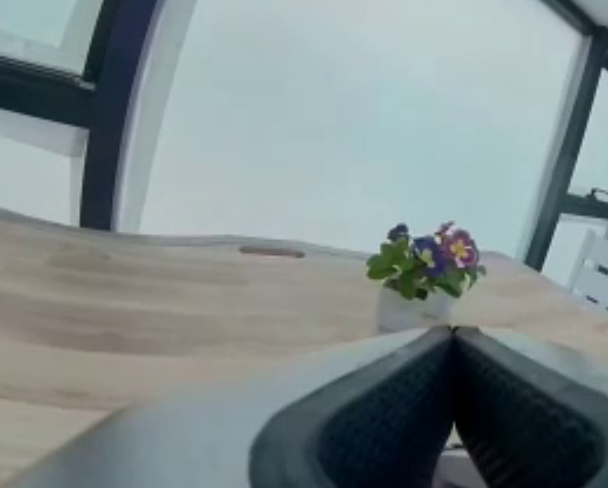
Between the spot at pixel (592, 184) and the spot at pixel (167, 99), the one more in the foreground is the spot at pixel (167, 99).
The distance between the lens and the spot at pixel (156, 209) is 100.0 centimetres.
In camera coordinates, the spot at pixel (191, 301) has a depth of 49.3 centimetres.
The spot at pixel (562, 76) lies at roughly 113.5 centimetres from the camera.
In the comparison between the spot at pixel (484, 198) and the spot at pixel (151, 118), the closer to the camera is the spot at pixel (151, 118).
